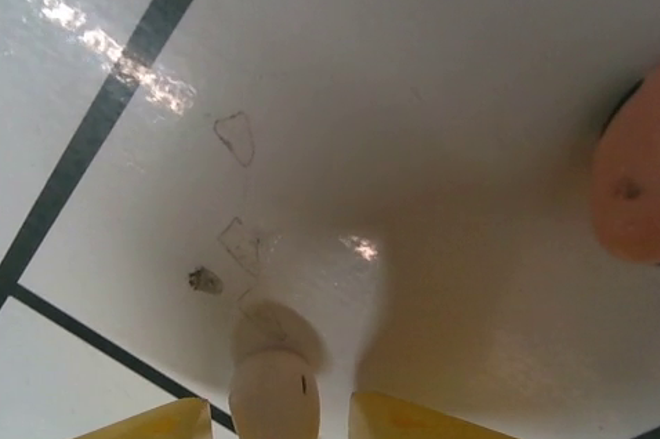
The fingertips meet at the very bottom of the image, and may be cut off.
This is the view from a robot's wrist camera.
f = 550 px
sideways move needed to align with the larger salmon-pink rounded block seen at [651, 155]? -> 38 millimetres to the right
